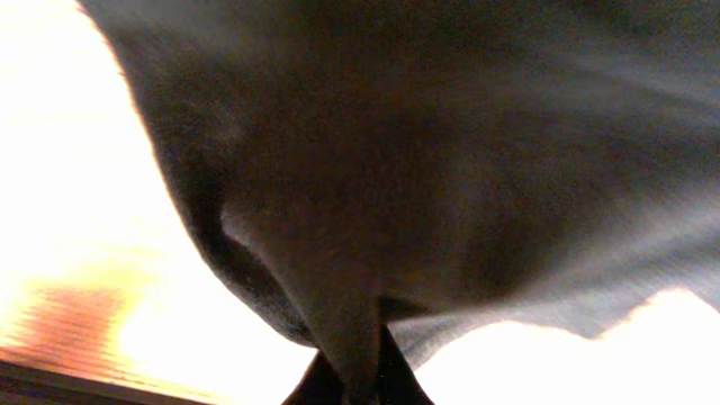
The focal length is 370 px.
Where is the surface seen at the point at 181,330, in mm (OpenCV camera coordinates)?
(-87, 61, 175)

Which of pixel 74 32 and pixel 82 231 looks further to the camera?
pixel 82 231

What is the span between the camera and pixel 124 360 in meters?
0.20

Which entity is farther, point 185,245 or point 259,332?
point 259,332

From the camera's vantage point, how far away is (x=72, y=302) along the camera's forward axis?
0.17 metres

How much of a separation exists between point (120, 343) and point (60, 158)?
0.12 m

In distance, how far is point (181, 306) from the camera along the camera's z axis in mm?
163

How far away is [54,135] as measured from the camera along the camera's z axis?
11.2cm

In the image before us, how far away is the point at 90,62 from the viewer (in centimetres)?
9.7

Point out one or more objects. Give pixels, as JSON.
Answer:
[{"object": "dark fabric", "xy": [428, 169]}]

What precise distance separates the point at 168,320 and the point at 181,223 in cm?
6.7

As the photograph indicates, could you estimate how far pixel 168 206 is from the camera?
12.6 centimetres

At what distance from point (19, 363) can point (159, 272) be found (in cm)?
14.5

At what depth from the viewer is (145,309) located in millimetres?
167

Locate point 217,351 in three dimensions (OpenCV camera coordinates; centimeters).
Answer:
(-7.3, 7.5, 18.5)

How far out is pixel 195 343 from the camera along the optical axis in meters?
0.18

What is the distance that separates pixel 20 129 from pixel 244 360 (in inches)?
5.38

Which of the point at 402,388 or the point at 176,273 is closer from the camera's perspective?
the point at 402,388
